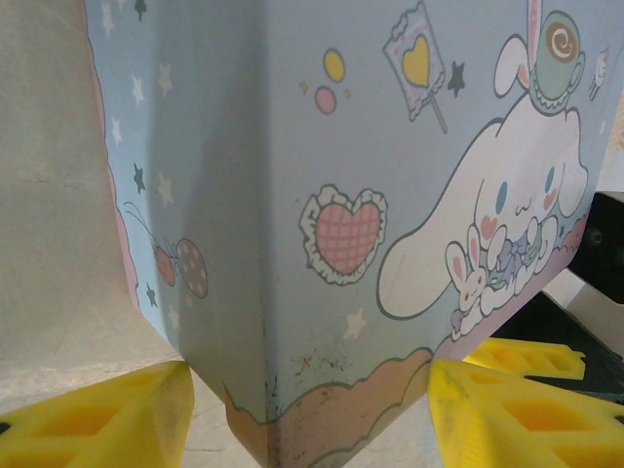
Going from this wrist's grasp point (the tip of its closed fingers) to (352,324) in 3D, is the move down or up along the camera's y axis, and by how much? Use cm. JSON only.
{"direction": "up", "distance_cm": 1.9}

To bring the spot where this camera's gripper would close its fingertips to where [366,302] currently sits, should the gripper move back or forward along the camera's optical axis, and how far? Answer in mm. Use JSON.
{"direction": "back", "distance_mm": 21}

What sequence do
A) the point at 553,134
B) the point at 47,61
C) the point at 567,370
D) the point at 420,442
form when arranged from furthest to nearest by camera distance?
the point at 420,442, the point at 567,370, the point at 553,134, the point at 47,61

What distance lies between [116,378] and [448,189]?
0.259 feet

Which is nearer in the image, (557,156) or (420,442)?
(557,156)

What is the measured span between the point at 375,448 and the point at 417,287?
0.219 metres

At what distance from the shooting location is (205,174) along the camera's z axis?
0.198 feet

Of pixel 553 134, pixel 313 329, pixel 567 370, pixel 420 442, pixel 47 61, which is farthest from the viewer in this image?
pixel 420 442

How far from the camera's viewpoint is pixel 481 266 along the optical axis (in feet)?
0.327

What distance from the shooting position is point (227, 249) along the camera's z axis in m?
0.062

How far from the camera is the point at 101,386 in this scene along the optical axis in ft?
0.247

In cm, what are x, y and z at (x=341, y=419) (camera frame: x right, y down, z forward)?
(0.7, 3.7, 7.6)

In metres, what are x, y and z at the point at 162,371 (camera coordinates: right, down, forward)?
(-0.031, 0.029, 0.082)

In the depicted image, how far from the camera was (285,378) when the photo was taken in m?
0.064

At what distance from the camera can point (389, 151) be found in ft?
0.208

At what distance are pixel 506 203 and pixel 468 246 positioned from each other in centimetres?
1.9

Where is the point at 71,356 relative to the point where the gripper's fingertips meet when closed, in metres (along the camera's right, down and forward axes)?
(-0.067, -0.001, 0.015)

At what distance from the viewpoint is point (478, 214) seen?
0.294 ft

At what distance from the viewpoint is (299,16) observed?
1.83 inches

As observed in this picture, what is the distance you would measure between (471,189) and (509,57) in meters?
0.029

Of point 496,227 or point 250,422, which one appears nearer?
point 250,422

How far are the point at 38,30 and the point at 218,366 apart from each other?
84mm

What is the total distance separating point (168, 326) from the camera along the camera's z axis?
9.3 cm

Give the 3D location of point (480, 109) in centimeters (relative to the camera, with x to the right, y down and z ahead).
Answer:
(3.6, -2.6, 7.8)

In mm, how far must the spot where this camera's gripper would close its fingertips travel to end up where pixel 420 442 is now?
268

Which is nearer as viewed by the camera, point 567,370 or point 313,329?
point 313,329

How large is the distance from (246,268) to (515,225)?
84mm
